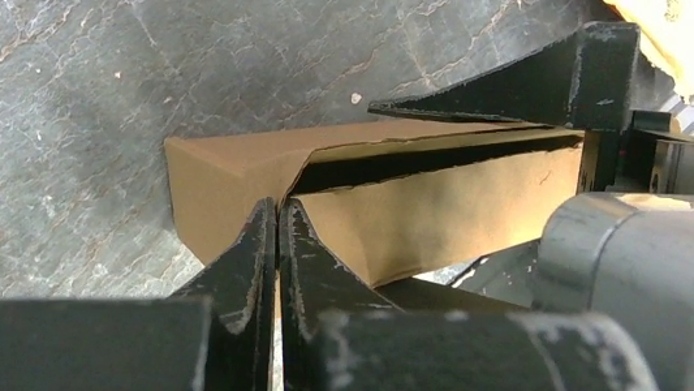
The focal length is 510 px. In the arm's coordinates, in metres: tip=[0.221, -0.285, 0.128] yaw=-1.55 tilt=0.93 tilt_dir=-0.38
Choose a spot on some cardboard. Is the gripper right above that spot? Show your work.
Cardboard: pixel (400, 224)
Going straight down, the gripper lands at: (223, 196)
Error right in the picture ≈ 0.047 m
Error up in the picture ≈ -0.008 m
Picture right, in the arm's axes = (cos(yaw), sin(yaw)) = (cos(-1.55), sin(-1.55)) = (0.021, -1.000)
Picture up, in the arm's axes = (-sin(yaw), cos(yaw)) = (1.000, 0.021)
Move = error right × picture right + error up × picture up = 0.047 × (0.021, -1.000) + (-0.008) × (1.000, 0.021) = (-0.007, -0.047) m
New position = tip + move = (0.221, -0.285) + (-0.007, -0.047) = (0.214, -0.332) m
Length of the move = √((-0.007)² + (-0.047)²) = 0.048 m
Lined up (within 0.02 m)? 0.048 ≥ 0.02, so no
